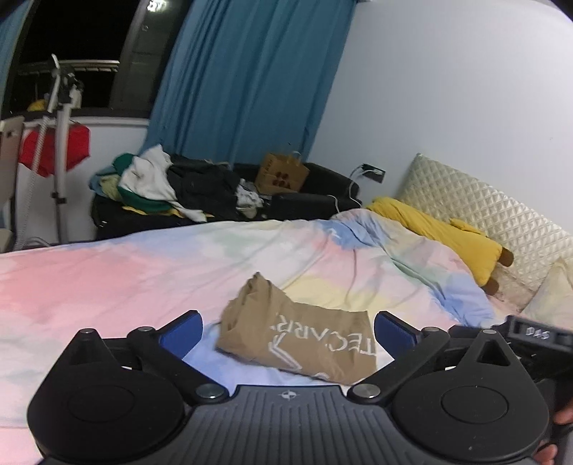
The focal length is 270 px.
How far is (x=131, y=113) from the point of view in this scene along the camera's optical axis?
1369 mm

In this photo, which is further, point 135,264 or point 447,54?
point 447,54

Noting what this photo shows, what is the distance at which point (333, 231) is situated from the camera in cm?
108.7

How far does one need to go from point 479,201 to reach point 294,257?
3.656 ft

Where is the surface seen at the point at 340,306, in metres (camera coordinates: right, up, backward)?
(0.139, -0.147, -0.666)

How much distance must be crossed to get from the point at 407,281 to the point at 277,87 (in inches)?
66.20

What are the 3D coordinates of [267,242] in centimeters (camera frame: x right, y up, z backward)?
(-5.8, 2.2, -82.6)

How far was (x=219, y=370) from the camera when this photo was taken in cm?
38.0

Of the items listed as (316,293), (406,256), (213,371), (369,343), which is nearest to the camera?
(213,371)

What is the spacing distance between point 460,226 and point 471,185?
263mm

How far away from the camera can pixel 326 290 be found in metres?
0.72

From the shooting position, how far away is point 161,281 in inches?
20.23

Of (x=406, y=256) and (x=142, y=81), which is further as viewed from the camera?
(x=142, y=81)

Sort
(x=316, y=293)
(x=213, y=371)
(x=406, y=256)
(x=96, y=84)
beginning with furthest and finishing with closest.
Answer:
(x=96, y=84) → (x=406, y=256) → (x=316, y=293) → (x=213, y=371)

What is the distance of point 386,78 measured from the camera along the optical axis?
5.186ft

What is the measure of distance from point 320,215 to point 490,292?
106.5 cm

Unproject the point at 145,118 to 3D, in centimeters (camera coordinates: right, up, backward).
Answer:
(-93.4, 87.0, -142.9)

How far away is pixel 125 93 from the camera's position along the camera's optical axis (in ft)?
4.36

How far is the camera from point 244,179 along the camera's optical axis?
1944 millimetres

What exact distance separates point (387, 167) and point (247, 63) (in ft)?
4.05

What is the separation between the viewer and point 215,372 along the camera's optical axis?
0.37 m

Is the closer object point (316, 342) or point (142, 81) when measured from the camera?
point (316, 342)

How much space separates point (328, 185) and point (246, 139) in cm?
70.3
